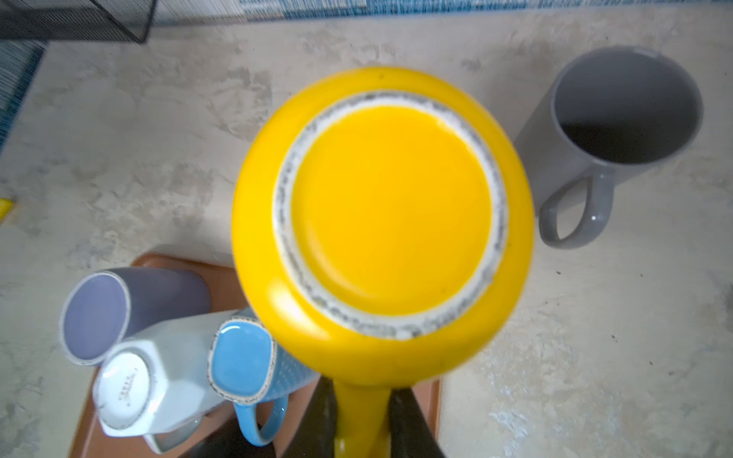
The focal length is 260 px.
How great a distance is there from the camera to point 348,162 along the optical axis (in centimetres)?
5.7

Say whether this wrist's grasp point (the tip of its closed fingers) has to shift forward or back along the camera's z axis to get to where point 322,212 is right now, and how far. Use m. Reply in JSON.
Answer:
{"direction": "back", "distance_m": 0.038}

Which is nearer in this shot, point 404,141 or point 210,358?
point 404,141

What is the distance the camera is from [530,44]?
30.1 cm

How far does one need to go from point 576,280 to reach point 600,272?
0.022 meters

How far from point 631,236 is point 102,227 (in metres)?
0.623

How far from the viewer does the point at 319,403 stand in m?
0.065

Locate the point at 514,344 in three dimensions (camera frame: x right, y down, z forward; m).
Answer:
(0.141, 0.103, 0.240)

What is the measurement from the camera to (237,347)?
17.6cm

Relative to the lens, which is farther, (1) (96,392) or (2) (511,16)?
(2) (511,16)

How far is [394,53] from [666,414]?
426mm

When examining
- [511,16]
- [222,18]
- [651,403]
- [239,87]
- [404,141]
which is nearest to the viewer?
[404,141]

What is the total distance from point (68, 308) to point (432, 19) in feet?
1.593

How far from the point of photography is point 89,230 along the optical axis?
1.180 ft

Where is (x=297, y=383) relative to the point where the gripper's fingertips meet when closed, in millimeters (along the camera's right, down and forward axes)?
(-47, 59, 97)

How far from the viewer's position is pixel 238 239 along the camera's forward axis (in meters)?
0.062

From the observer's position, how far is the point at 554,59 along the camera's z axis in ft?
0.959

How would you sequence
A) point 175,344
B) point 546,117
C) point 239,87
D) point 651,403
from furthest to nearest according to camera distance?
point 239,87 → point 651,403 → point 175,344 → point 546,117

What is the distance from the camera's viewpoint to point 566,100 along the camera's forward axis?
0.199m

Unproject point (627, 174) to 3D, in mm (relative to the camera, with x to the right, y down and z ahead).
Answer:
(160, -29, 155)

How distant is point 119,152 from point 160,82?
0.116m

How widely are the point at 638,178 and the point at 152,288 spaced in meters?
0.479

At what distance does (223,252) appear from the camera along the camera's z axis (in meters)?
0.314

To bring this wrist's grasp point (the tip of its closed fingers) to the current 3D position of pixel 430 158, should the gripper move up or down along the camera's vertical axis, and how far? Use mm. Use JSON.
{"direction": "up", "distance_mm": 64}

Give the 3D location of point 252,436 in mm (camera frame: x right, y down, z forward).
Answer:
(-83, 149, 195)

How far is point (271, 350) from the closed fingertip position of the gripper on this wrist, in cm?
10.0

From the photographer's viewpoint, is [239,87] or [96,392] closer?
[96,392]
